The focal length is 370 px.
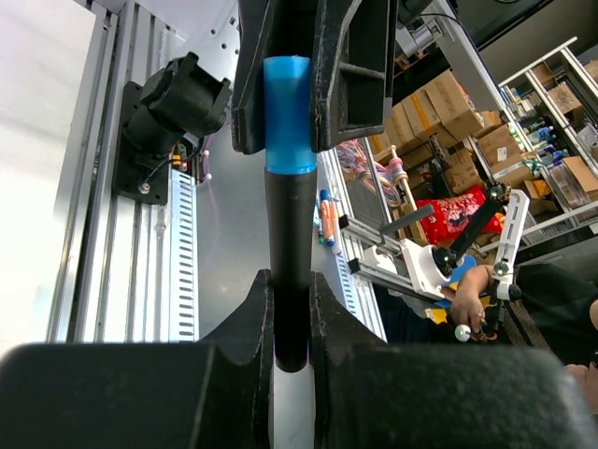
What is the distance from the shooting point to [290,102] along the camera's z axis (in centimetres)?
9.9

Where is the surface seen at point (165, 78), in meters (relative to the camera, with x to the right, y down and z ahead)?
(-0.152, -0.169, 0.408)

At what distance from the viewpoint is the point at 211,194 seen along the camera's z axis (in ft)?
1.858

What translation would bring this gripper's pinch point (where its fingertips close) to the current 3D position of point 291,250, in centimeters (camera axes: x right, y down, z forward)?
(-0.1, -1.2, -3.4)

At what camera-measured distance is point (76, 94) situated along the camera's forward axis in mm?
461

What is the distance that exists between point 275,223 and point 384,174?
2.340 m

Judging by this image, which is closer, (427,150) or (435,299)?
(435,299)

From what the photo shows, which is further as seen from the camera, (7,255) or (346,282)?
(346,282)

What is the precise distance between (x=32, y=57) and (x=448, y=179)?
373.8cm

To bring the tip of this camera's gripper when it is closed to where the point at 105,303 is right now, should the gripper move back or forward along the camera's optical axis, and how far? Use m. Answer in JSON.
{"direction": "forward", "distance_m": 0.225}

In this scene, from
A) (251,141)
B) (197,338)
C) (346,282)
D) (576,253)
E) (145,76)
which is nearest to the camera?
(197,338)

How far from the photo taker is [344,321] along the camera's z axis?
0.092m

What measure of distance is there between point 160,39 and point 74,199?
15.39 inches

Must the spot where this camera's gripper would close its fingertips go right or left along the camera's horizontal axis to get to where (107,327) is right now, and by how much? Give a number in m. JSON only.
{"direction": "left", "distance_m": 0.192}

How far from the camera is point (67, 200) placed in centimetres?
39.6

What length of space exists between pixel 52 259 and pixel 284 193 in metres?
0.349

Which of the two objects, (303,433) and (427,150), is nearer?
(303,433)

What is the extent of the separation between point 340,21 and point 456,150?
405.2 cm

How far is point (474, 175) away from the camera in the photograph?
137.72 inches

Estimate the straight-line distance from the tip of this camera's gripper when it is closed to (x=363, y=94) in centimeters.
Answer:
8.1

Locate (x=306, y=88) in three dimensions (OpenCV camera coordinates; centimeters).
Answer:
(0.2, -3.8, 10.0)

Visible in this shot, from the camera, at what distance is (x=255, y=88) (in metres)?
0.104

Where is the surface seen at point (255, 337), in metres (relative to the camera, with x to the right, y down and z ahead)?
(-0.010, 0.025, 0.085)

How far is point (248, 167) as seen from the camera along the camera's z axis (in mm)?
669

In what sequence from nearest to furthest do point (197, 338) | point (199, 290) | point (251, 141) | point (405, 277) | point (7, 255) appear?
point (197, 338), point (251, 141), point (7, 255), point (199, 290), point (405, 277)

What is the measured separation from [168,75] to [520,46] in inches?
184.11

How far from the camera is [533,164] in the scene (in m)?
3.259
